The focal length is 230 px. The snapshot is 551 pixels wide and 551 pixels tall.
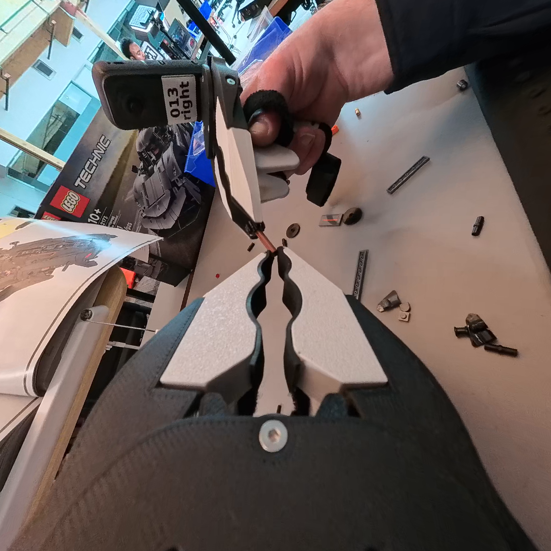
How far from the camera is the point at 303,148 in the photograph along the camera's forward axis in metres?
0.212

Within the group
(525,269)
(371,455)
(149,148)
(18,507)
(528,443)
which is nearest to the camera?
(371,455)

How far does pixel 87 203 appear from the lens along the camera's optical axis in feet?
1.290

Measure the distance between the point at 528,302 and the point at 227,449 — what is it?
21.5cm

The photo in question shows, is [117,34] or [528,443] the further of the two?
[117,34]

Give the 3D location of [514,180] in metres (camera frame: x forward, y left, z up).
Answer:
(0.185, -0.191, 0.076)

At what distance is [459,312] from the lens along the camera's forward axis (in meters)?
0.182

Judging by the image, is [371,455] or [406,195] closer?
[371,455]

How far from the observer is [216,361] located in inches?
2.71

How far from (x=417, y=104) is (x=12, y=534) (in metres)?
0.571

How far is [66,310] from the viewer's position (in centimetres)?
22.1

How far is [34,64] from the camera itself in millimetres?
4733

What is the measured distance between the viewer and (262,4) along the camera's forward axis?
45.58 inches

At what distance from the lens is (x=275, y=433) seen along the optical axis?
5.2cm

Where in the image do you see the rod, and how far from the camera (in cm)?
(266,242), 15.2 cm

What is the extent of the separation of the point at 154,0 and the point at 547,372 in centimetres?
481.7

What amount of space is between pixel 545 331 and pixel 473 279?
0.051 metres

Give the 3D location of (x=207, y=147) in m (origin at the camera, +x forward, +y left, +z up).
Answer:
(0.222, 0.066, 0.123)
